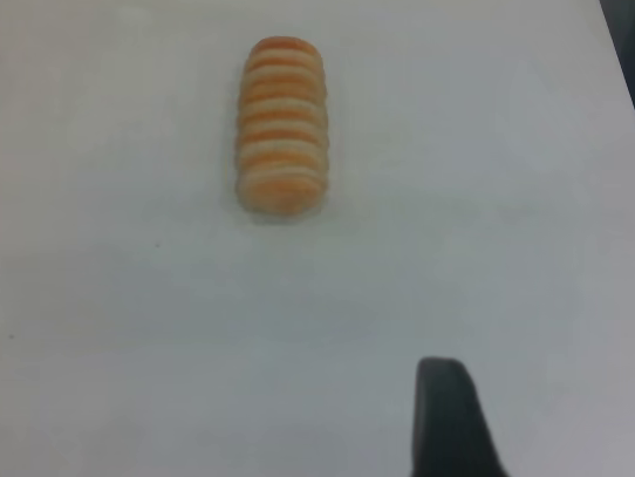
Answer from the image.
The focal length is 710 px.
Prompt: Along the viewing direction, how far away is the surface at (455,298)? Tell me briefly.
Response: Looking through the camera, the surface at (455,298) is about 18.3 inches away.

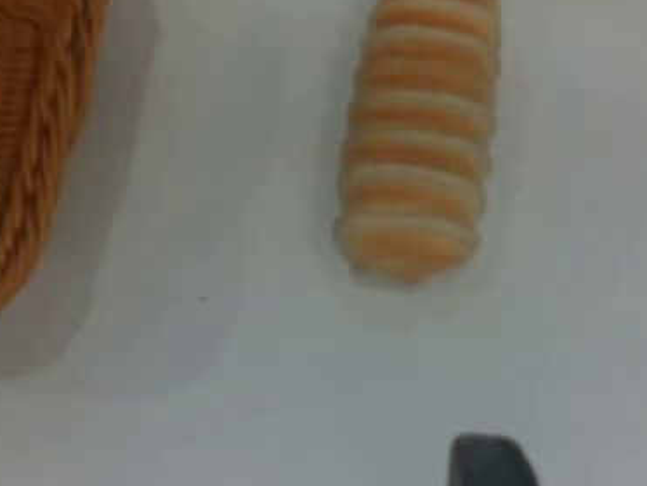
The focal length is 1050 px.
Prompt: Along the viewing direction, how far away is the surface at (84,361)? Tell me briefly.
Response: Looking through the camera, the surface at (84,361) is about 17.3 inches away.

